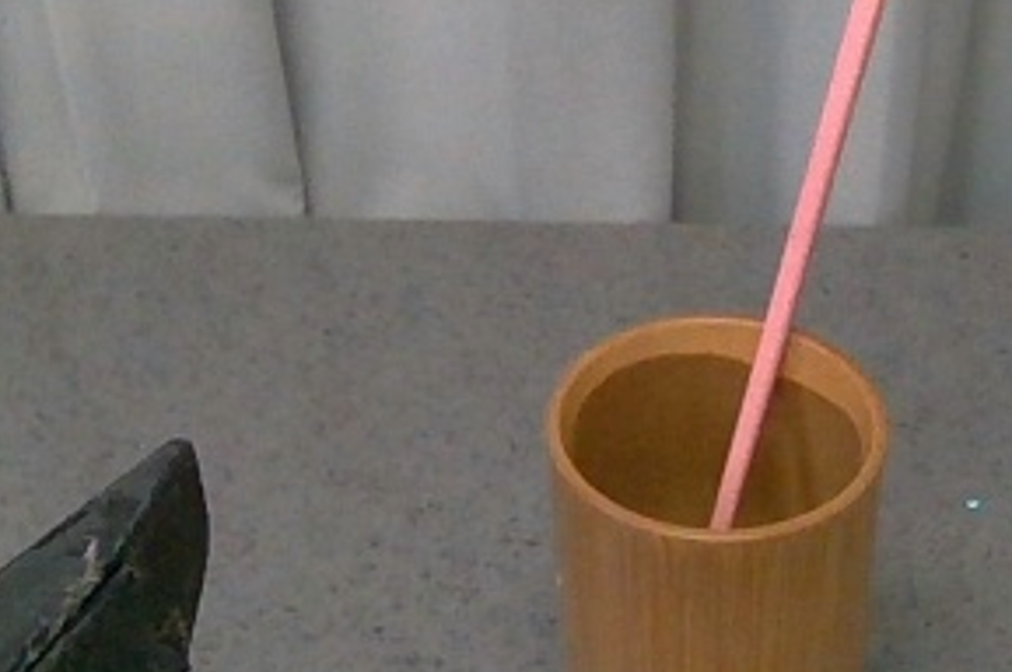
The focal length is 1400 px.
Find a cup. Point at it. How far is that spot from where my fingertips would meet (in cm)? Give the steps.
Where the fingertips would meet: at (748, 480), depth ≈ 10.0 cm
Cup: at (712, 638), depth ≈ 32.2 cm
Forward = object depth − fingertip depth = 32.2 − 10.0 = 22.2 cm
Right of the fingertips ≈ 0.9 cm
Down from the fingertips ≈ 8.7 cm
Straight-line distance = √(forward² + right² + down²) = √(22.2² + 0.9² + 8.7²) = 23.9 cm
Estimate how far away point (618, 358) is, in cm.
36.1
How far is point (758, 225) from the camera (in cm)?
65.0
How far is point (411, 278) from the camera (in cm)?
60.8
